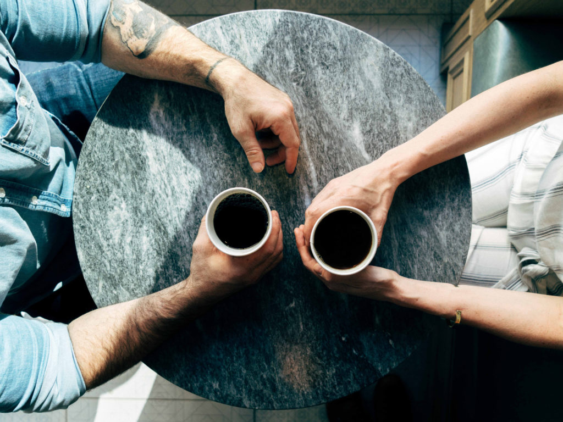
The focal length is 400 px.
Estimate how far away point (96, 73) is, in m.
0.76
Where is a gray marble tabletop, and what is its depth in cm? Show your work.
Pixel: (205, 160)
Endpoints: (267, 407), (270, 10)
Span in pixels = √((270 - 267)² + (407 - 10)²) = 397 px
Physical span ≈ 60.8 cm
Depth = focal length · physical span / span in pixels = 400 · 60.8 / 397 = 61.3 cm
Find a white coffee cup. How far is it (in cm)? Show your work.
Pixel: (357, 265)
Endpoints: (335, 274), (357, 209)
Span in pixels = √((357 - 335)² + (274 - 209)²) = 69 px
Physical span ≈ 8.5 cm
Depth = focal length · physical span / span in pixels = 400 · 8.5 / 69 = 49.3 cm
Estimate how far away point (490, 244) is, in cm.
76.1
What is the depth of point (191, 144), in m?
0.62
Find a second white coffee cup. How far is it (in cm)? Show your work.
Pixel: (344, 240)
Endpoints: (337, 275), (349, 206)
Span in pixels = √((349 - 337)² + (275 - 206)²) = 70 px
Physical span ≈ 9.2 cm
Depth = focal length · physical span / span in pixels = 400 · 9.2 / 70 = 52.6 cm
